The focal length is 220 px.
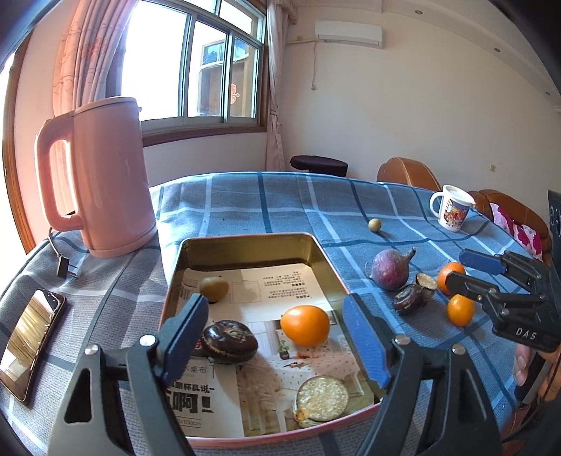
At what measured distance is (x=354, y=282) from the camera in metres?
0.246

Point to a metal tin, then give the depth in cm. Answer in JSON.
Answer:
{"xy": [245, 242], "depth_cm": 24.3}

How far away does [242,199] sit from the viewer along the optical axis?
0.396 meters

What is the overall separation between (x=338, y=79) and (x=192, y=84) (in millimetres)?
1689

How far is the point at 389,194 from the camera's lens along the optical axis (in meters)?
0.465

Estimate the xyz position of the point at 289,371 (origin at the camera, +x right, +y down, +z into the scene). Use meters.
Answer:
(0.012, 0.105, 0.148)

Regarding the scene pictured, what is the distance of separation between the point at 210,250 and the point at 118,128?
0.717 ft

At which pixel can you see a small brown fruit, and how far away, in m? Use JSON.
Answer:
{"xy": [214, 288], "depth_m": 0.203}

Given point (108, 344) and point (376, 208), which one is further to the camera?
point (376, 208)

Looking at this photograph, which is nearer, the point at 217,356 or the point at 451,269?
the point at 217,356

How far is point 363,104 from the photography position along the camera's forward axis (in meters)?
1.944

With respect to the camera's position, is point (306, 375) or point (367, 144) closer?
point (306, 375)

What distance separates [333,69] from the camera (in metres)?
1.847

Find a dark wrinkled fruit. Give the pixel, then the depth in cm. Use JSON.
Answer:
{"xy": [230, 341], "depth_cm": 13.8}

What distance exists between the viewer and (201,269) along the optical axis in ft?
0.814

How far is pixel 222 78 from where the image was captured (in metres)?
1.424

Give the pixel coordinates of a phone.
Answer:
(30, 339)

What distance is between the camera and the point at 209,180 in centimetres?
40.7

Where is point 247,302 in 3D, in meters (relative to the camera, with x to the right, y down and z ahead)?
(-0.028, 0.064, 0.213)

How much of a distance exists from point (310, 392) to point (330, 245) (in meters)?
0.239

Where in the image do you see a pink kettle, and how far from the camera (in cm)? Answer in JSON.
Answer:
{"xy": [102, 175], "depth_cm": 21.3}

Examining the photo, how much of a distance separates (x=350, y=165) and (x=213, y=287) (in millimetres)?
2545
